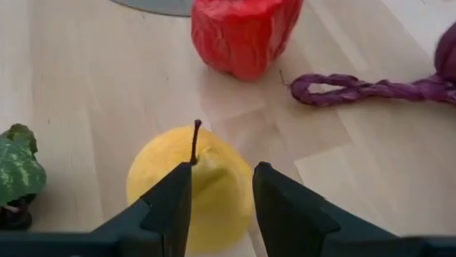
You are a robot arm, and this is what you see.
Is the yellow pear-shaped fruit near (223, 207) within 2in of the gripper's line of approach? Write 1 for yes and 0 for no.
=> 1
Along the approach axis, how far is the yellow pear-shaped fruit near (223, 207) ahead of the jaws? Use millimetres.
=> 12mm.
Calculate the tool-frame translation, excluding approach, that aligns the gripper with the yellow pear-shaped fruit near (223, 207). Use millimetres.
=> Right by 2mm, down by 21mm.
